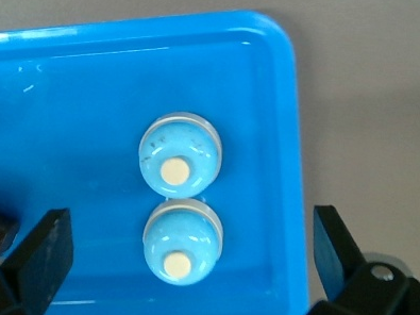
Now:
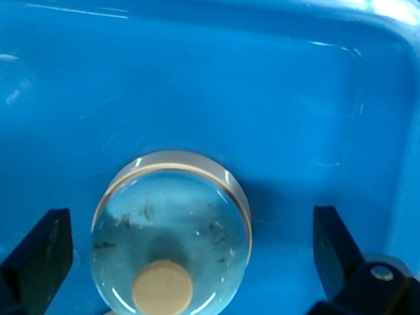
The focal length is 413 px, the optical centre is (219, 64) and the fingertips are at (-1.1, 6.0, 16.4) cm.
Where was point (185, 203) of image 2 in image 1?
[180, 132]
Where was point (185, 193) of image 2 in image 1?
[179, 128]
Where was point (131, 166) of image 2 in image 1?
[153, 123]
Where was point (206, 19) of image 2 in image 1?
[172, 43]
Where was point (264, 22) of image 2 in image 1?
[200, 39]
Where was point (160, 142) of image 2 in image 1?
[165, 108]
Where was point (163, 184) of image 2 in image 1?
[169, 127]
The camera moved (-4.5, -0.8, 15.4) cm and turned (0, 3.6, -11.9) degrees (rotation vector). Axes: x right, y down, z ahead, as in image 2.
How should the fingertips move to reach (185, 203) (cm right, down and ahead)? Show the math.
In image 1: (180, 132)
Lens distortion: small
With the camera's turn undone = (180, 132) rotated by (0, -3.6, 11.9) degrees = (140, 120)
Shift in y = 120 - 203 = -83 px
Pixels from centre = 120 - 64 = 56 px
Depth = (focal length * move down - pixels from centre * move ahead) / shift = (413 * (-0.8) - 56 * 15.4) / (-83) = (-330.4 - 862.4) / (-83) = -1192.8 / (-83) = 14.4 cm
Right of the camera = (x - centre x) * depth / focal length = (185 - 219) * 14.4 / 413 = -1.2 cm
Down from the camera = (y - centre y) * depth / focal length = (203 - 64) * 14.4 / 413 = 4.8 cm
From the fingertips = (right, down, depth) - fingertips = (-1.2, 4.8, 14.4) - (-1.1, 6.0, 16.4) = (-0.1, -1.2, -2.0) cm
Between the fingers? maybe
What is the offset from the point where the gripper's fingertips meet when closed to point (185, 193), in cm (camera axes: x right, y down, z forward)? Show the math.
In image 1: (179, 128)
Lens distortion: small
With the camera's turn undone = (179, 128) rotated by (0, -3.6, 11.9) degrees = (140, 116)
Shift in y = 116 - 193 = -77 px
Pixels from centre = 116 - 64 = 52 px
Depth = (focal length * move down - pixels from centre * move ahead) / shift = (413 * (-0.8) - 52 * 15.4) / (-77) = (-330.4 - 800.8) / (-77) = -1131.2 / (-77) = 14.7 cm
Right of the camera = (x - centre x) * depth / focal length = (185 - 219) * 14.7 / 413 = -1.2 cm
Down from the camera = (y - centre y) * depth / focal length = (193 - 64) * 14.7 / 413 = 4.6 cm
From the fingertips = (right, down, depth) - fingertips = (-1.2, 4.6, 14.7) - (-1.1, 6.0, 16.4) = (-0.1, -1.4, -1.7) cm
Between the fingers? maybe
